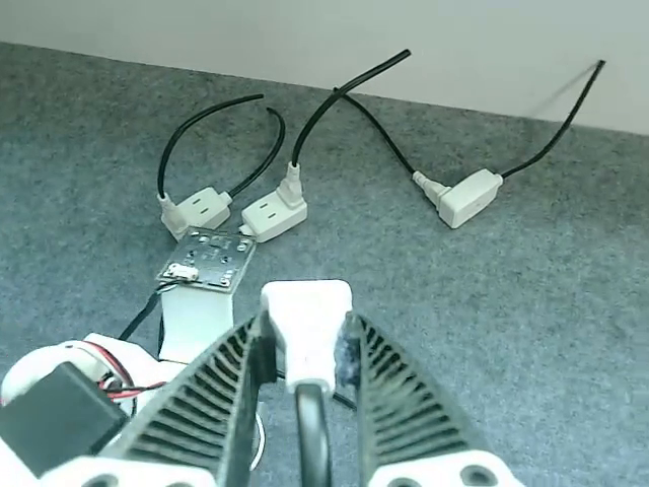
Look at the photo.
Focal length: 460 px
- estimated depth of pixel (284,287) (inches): 5
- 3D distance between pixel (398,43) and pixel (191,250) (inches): 11
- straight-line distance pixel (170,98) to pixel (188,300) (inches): 12
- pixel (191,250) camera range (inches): 9
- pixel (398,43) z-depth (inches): 15
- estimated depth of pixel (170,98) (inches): 18
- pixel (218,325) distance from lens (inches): 9
